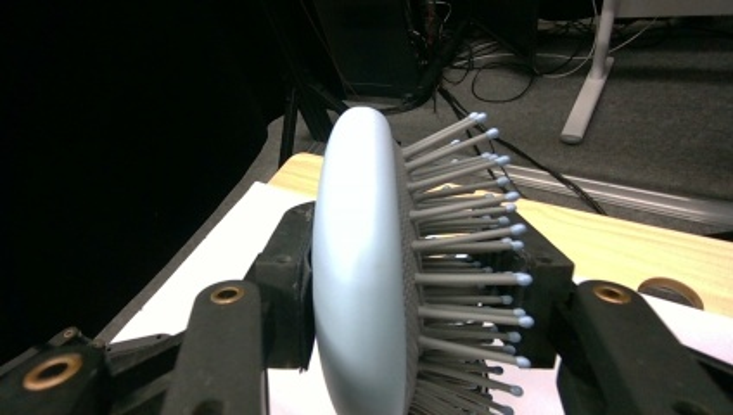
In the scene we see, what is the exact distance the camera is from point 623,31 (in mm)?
1606

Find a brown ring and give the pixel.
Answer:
[668, 291]

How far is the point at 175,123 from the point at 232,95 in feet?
0.803

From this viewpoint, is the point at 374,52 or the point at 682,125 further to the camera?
the point at 374,52

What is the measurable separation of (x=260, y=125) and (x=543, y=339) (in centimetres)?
149.9

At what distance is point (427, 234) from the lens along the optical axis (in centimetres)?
9.6

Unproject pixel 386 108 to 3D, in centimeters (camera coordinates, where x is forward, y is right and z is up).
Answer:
(174.2, 9.6, 45.6)

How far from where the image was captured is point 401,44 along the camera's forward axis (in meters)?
1.513

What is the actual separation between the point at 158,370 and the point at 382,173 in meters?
0.056

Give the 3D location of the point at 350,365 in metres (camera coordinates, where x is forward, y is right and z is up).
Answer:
(0.069, -0.003, -0.029)

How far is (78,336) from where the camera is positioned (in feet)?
0.764

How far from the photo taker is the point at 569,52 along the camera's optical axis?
1652 mm

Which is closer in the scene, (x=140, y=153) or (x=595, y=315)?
(x=595, y=315)

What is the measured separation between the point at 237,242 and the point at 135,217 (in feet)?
2.265

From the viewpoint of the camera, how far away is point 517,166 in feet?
4.377

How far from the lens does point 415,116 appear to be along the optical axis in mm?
1681

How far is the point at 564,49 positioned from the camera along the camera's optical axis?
1.680m

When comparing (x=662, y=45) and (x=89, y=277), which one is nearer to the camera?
(x=89, y=277)
